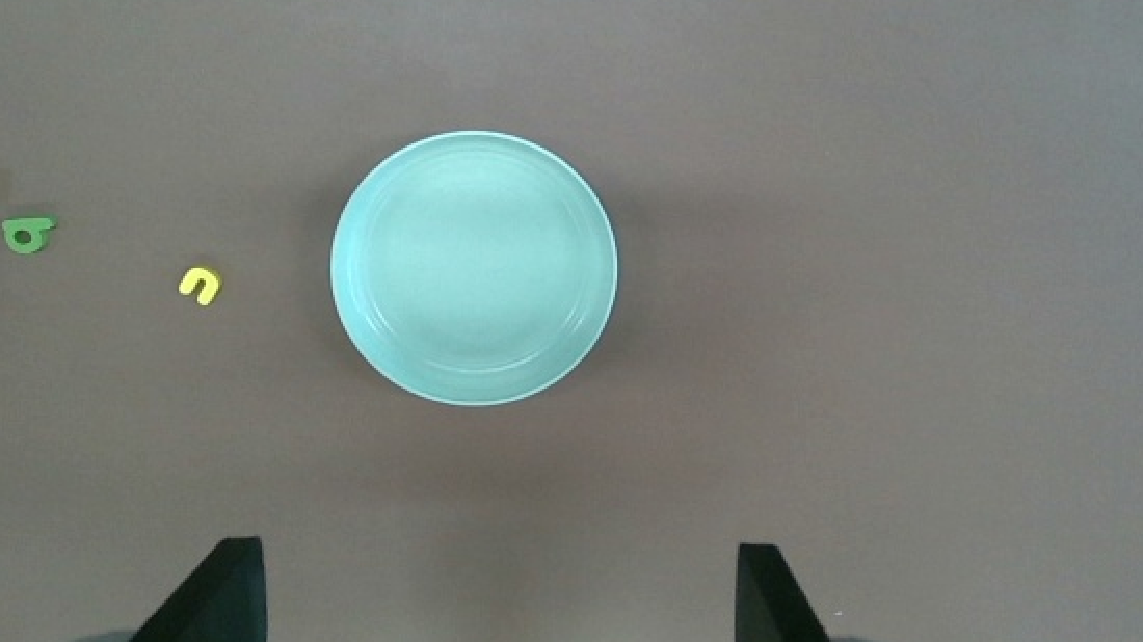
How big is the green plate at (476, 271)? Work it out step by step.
True size ≈ 19.9 cm
Opposite edges: (331, 269), (618, 269)
Size in pixels = 618 - 331 = 287 px
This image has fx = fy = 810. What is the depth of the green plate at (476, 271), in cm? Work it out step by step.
Distance from the camera = focal length * true size / size in pixels = 810 * 19.9 / 287 = 56.2 cm
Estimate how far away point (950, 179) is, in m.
0.59
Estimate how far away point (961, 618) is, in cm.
69.2
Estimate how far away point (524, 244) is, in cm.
57.9
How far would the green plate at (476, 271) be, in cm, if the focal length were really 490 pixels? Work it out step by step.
Distance from the camera = focal length * true size / size in pixels = 490 * 19.9 / 287 = 34.0 cm
